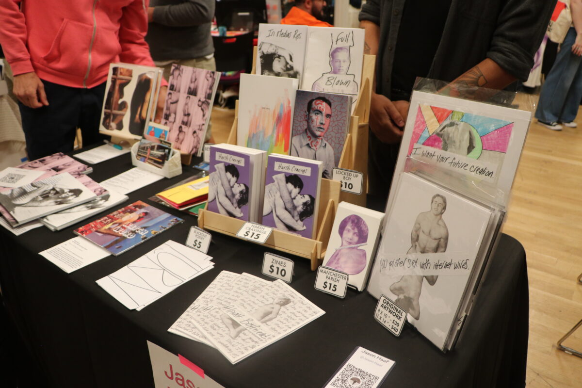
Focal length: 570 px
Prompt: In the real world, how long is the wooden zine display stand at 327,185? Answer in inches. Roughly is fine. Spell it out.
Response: Twenty inches

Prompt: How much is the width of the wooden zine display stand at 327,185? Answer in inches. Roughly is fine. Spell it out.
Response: Fourteen inches

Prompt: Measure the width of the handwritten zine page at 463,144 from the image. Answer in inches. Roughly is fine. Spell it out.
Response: Nine inches

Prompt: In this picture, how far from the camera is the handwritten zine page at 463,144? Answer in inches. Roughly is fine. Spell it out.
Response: Forty-five inches

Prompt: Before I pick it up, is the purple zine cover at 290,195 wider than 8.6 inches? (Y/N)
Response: N

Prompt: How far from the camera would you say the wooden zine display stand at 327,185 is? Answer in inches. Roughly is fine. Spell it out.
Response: Fifty inches

